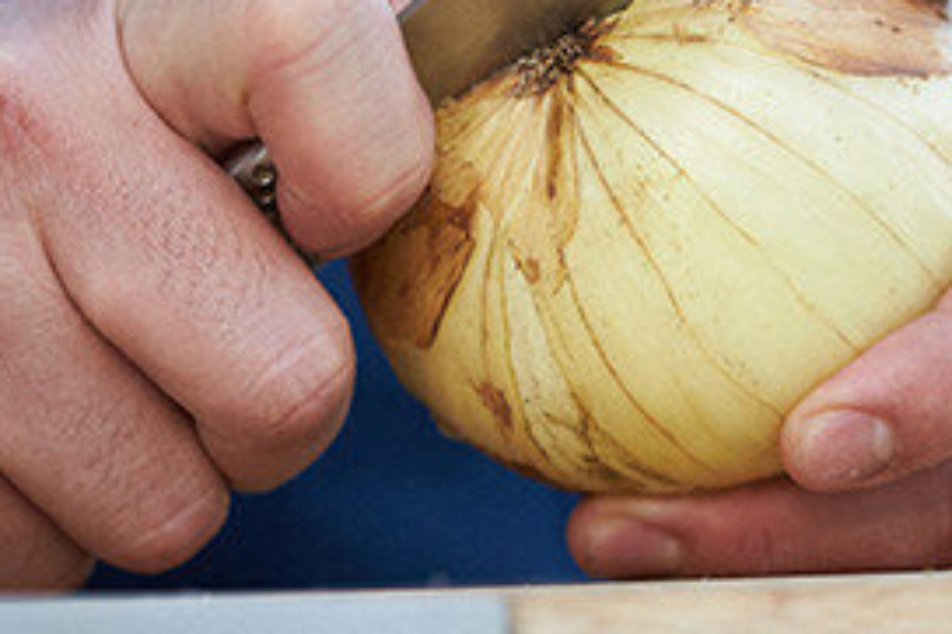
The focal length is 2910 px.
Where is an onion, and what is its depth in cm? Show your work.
Position in the image: (691, 211)
Edge pixels: (439, 415), (950, 1)
Apparent size = √((950 - 439)² + (415 - 1)²) = 658 px
Actual size ≈ 8.6 cm
Depth = focal length × actual size / apparent size = 2910 × 8.6 / 658 = 38.0 cm
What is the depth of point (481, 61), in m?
0.385
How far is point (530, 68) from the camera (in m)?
0.388
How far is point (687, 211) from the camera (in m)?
0.373
